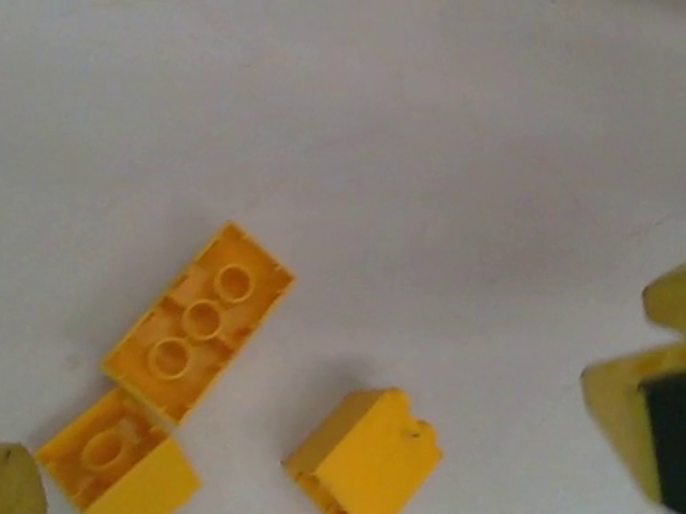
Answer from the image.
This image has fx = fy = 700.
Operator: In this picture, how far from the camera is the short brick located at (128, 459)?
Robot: Roughly 215 millimetres.
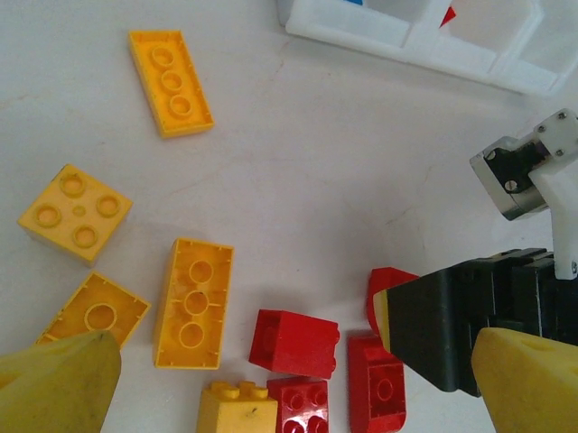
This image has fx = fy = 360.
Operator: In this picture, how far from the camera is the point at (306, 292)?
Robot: Roughly 238 millimetres.
